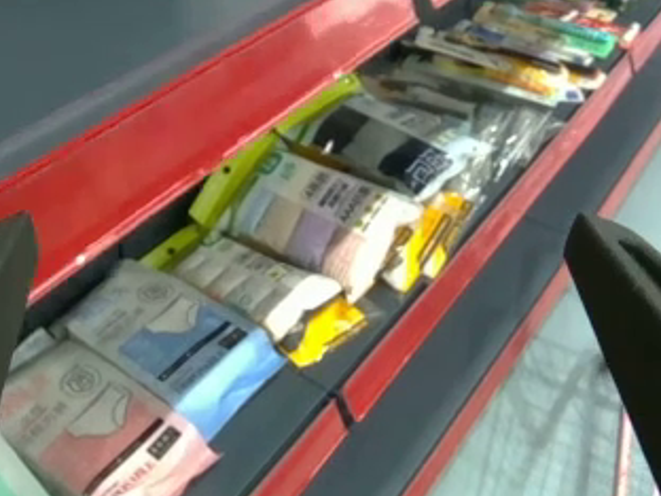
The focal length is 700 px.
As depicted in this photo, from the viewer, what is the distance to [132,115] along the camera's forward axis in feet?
0.827

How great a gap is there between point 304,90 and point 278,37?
0.094 ft

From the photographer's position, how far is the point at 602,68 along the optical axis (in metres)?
1.183

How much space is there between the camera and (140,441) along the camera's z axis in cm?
57.8

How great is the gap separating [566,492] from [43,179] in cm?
119.3

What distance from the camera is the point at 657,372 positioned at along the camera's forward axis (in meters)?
0.105

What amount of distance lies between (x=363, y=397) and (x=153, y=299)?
23.6cm

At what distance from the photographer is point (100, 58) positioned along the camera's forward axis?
0.872ft

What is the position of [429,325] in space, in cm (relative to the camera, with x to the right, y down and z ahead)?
(11.0, 8.7, 80.3)

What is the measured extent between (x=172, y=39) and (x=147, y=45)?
0.011 meters

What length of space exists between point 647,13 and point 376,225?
88.1 cm

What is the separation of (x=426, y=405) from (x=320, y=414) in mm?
512

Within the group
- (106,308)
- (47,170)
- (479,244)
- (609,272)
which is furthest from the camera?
(479,244)

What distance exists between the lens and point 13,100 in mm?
240

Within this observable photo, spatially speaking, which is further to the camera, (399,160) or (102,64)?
(399,160)

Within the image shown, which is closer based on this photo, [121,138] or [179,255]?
[121,138]

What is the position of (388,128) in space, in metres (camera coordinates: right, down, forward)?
(0.066, -0.141, 0.828)

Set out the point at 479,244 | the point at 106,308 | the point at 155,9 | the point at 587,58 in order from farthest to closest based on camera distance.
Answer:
the point at 587,58 > the point at 479,244 > the point at 106,308 > the point at 155,9

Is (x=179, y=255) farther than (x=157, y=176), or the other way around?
(x=179, y=255)

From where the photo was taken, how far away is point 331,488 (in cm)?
102.9

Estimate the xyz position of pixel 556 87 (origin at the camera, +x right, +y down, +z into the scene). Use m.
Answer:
(0.342, -0.246, 1.109)

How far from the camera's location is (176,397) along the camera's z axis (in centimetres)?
60.6

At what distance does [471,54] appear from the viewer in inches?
44.42
